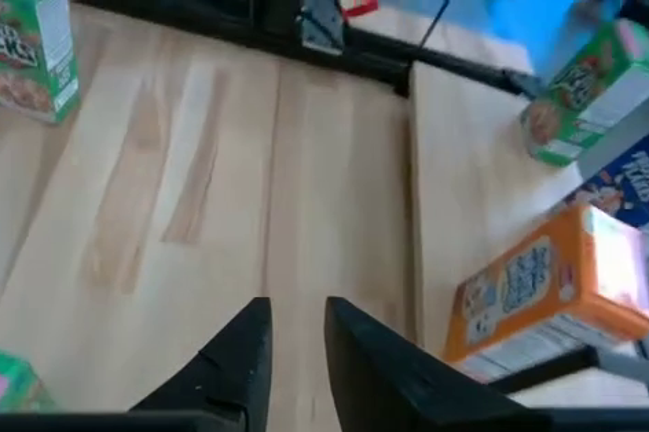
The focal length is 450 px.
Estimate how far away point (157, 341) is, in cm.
32.5
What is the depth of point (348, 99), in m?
0.53
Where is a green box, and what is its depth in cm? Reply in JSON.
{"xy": [618, 70], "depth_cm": 39.4}
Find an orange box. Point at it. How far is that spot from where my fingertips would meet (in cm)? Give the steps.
Where the fingertips would meet: pixel (310, 321), depth: about 10.9 cm
Orange box: pixel (557, 297), depth: about 24.2 cm
Ahead = object depth - fingertip depth = 24.2 - 10.9 = 13.3 cm
Right of the fingertips: about 14.7 cm
Down from the fingertips: about 1.1 cm
Total distance = sqrt(ahead^2 + right^2 + down^2) = sqrt(13.3^2 + 14.7^2 + 1.1^2) = 19.9 cm
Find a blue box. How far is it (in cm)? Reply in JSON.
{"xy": [648, 187], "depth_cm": 34.3}
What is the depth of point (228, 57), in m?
0.51
